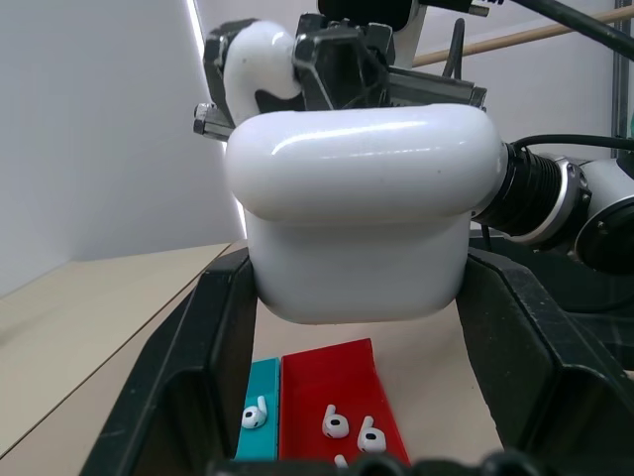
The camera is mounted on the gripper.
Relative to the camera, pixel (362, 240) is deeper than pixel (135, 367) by 0.8 in.
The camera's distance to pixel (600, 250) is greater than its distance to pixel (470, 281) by 6.2 in.
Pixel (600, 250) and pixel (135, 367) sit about 11.0 in from each other.
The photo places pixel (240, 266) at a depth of 3.3 in.
